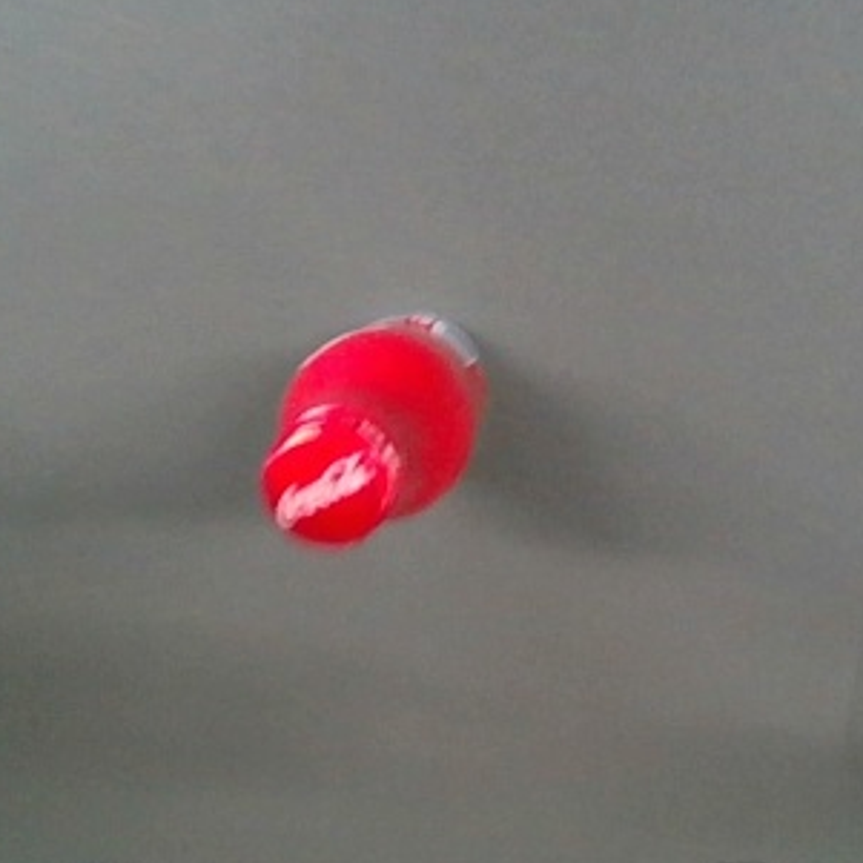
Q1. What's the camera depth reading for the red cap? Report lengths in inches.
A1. roughly 8.9 inches

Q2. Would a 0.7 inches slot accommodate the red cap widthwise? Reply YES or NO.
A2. NO

